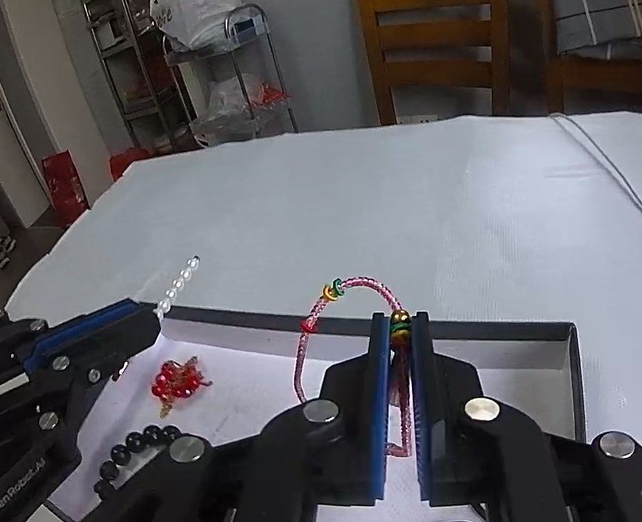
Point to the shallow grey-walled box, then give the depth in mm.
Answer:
(576, 366), 173 mm

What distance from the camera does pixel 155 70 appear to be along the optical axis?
7.042ft

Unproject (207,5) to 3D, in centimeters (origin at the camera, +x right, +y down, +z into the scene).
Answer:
(-33.1, -66.0, 97.1)

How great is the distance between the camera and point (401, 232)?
0.346 metres

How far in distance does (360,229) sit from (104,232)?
0.353 metres

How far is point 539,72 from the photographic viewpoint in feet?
2.974

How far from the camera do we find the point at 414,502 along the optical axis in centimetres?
18.4

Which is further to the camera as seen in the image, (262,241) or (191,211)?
(191,211)

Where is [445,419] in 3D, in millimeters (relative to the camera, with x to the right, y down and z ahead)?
(22, 30, 74)

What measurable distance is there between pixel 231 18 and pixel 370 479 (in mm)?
1198

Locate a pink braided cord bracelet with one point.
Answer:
(332, 317)

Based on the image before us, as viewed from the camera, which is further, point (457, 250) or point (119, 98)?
point (119, 98)

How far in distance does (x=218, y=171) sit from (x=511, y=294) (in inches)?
15.95

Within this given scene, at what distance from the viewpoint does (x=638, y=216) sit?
270 millimetres

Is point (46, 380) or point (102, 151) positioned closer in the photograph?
point (46, 380)

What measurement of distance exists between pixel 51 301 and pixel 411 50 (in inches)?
41.67

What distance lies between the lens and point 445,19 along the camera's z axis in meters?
0.951

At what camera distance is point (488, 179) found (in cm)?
36.7

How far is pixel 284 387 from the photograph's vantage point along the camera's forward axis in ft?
0.860
